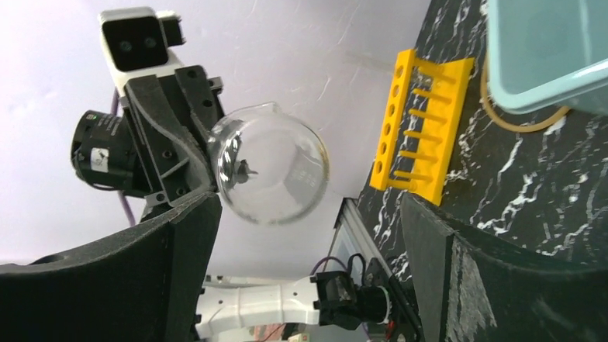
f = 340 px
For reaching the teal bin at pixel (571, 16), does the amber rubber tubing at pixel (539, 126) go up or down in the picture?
up

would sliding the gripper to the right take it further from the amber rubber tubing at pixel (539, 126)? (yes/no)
no

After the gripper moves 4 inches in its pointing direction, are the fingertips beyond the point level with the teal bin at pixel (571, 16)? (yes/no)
no

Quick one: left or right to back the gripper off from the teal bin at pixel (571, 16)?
left

